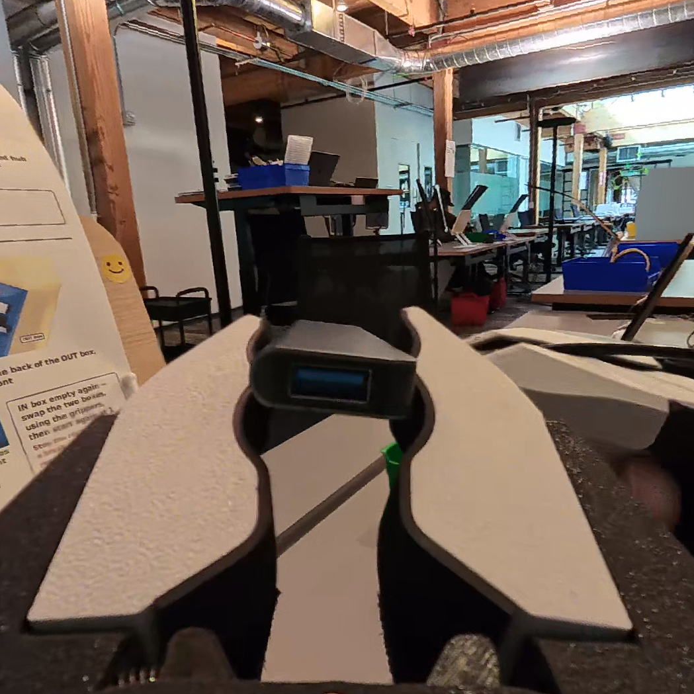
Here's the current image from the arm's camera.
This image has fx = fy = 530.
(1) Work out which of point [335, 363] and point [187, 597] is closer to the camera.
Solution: point [187, 597]
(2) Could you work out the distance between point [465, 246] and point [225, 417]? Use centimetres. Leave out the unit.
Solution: 495.8
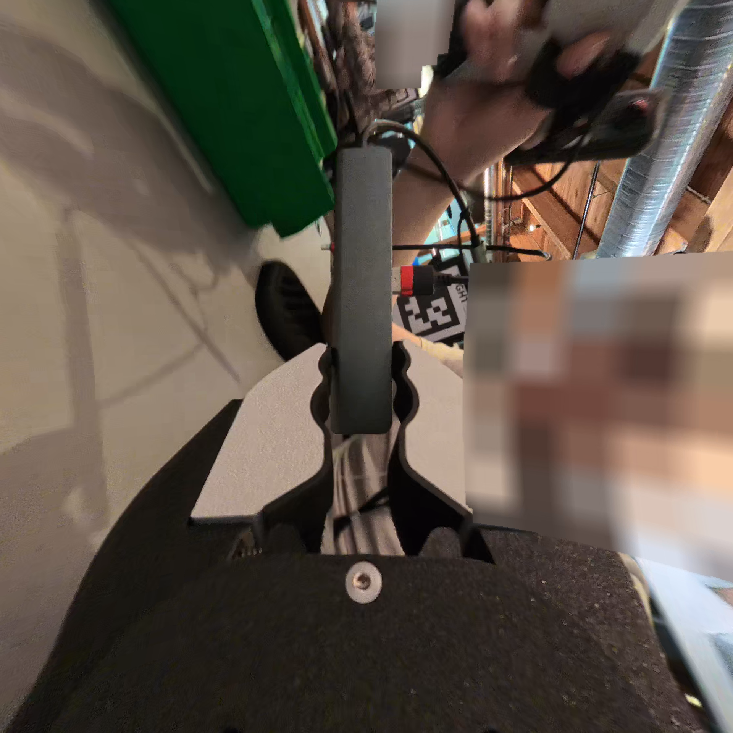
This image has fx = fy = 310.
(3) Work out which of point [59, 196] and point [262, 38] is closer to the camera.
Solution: point [59, 196]
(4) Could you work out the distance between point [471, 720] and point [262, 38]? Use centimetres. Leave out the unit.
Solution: 35.2
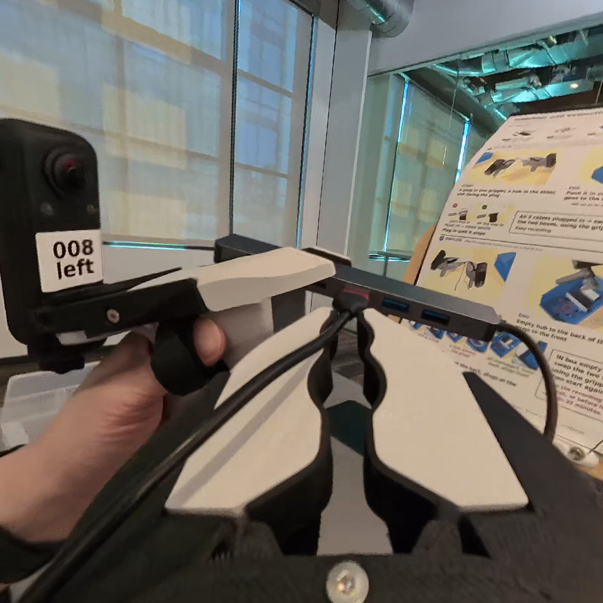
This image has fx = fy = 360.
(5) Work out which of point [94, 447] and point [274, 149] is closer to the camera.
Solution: point [94, 447]
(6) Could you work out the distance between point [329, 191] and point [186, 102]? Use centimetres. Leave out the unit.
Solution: 137.1
